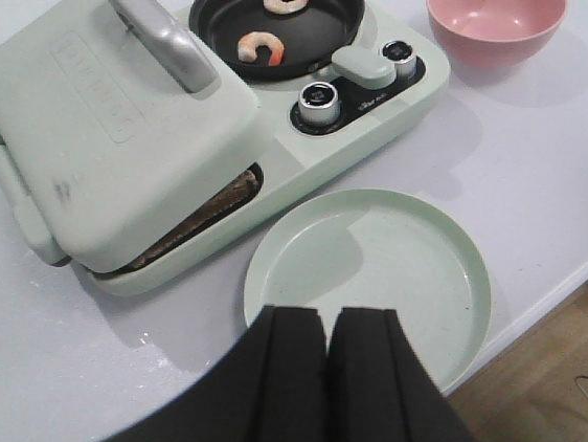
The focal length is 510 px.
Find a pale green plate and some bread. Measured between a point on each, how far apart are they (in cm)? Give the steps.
Pale green plate: at (366, 284), depth ≈ 40.2 cm
Bread: at (209, 210), depth ≈ 37.1 cm
Gap across the image ≈ 12.9 cm
Depth gap = 40.2 − 37.1 = 3.1 cm
Total distance = √(gap across the image² + depth gap²) = √(12.9² + 3.1²) = 13.3 cm
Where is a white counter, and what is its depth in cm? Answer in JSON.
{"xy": [560, 178], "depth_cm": 45.3}
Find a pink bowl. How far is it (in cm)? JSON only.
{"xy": [497, 25], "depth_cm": 53.1}
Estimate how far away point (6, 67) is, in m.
0.417
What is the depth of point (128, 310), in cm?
41.1
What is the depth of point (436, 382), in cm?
35.3
